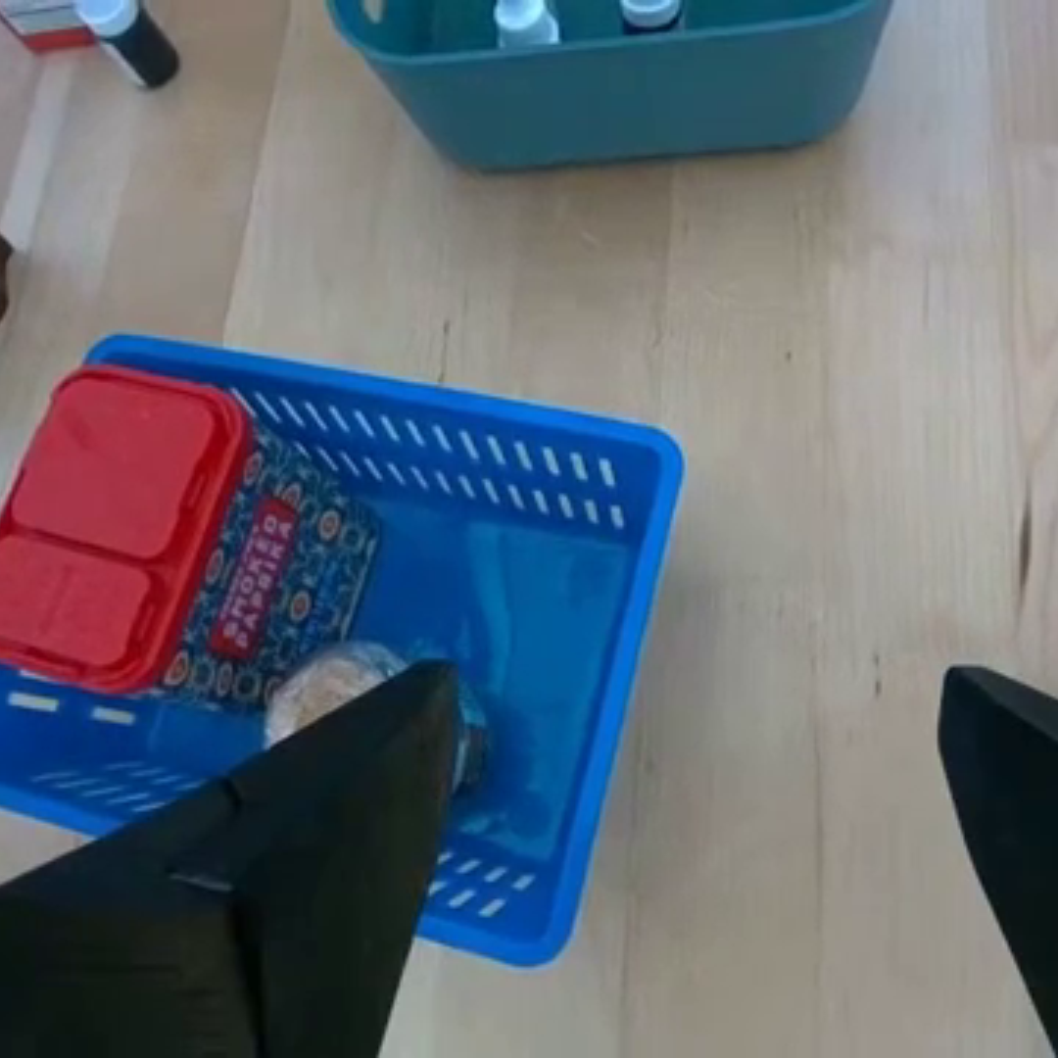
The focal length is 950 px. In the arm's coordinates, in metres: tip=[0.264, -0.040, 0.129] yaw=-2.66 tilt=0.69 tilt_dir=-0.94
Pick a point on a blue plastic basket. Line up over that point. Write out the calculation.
Blue plastic basket: at (518, 495)
Going straight down, the gripper lands at: (720, 793)
Error right in the picture ≈ -0.050 m
Error up in the picture ≈ 0.075 m
Picture right, in the arm's axes = (cos(yaw), sin(yaw)) = (cos(-2.66), sin(-2.66)) = (-0.886, -0.463)
Picture up, in the arm's axes = (-sin(yaw), cos(yaw)) = (0.463, -0.886)
Move = error right × picture right + error up × picture up = -0.050 × (-0.886, -0.463) + 0.075 × (0.463, -0.886) = (0.079, -0.043) m
Goal = tip + move = (0.264, -0.040) + (0.079, -0.043) = (0.343, -0.083) m
Distance to move = √(0.079² + (-0.043)²) = 0.090 m
Lined up already (within 0.02 m)? 0.090 ≥ 0.02, so no
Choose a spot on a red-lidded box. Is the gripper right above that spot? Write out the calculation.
Red-lidded box: at (86, 574)
Going straight down, the gripper lands at: (720, 793)
Error right in the picture ≈ -0.123 m
Error up in the picture ≈ 0.036 m
Picture right, in the arm's axes = (cos(yaw), sin(yaw)) = (cos(-2.66), sin(-2.66)) = (-0.886, -0.463)
Picture up, in the arm's axes = (-sin(yaw), cos(yaw)) = (0.463, -0.886)
Move = error right × picture right + error up × picture up = -0.123 × (-0.886, -0.463) + 0.036 × (0.463, -0.886) = (0.126, 0.025) m
Goal = tip + move = (0.264, -0.040) + (0.126, 0.025) = (0.390, -0.015) m
Distance to move = √(0.126² + 0.025²) = 0.128 m
Lined up (within 0.02 m)? 0.128 ≥ 0.02, so no
